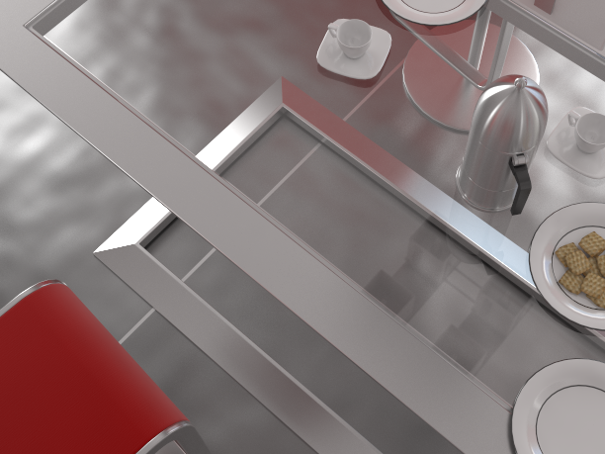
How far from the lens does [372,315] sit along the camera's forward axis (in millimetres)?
1338

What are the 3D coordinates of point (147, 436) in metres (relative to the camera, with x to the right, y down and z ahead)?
(-0.27, 0.36, 1.53)

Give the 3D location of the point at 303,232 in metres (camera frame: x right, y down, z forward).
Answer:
(0.00, 0.01, 1.40)

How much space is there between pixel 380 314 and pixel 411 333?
0.06 m

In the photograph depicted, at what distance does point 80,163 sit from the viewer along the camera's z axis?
2648 millimetres

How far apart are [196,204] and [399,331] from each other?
391 millimetres

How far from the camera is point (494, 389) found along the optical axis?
128 cm

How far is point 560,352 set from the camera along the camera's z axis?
130cm

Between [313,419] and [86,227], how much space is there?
0.87m

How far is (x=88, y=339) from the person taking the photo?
1.63 meters

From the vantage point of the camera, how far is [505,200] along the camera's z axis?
54.3 inches

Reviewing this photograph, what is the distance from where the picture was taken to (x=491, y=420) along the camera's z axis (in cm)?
126

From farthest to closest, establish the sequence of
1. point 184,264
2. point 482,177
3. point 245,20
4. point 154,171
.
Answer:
point 184,264
point 245,20
point 154,171
point 482,177

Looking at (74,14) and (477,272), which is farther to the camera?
(74,14)

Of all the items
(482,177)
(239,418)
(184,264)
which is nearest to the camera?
(482,177)

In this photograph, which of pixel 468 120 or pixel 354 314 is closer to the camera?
pixel 354 314

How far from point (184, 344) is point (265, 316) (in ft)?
0.76

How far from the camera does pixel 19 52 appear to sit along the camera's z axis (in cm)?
159

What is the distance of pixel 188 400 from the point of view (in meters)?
2.31

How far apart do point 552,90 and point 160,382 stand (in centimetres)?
133

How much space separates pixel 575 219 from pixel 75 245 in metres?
1.58

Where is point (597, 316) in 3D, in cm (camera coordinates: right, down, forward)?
(44, 13, 131)

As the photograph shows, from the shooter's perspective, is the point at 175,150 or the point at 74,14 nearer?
the point at 175,150
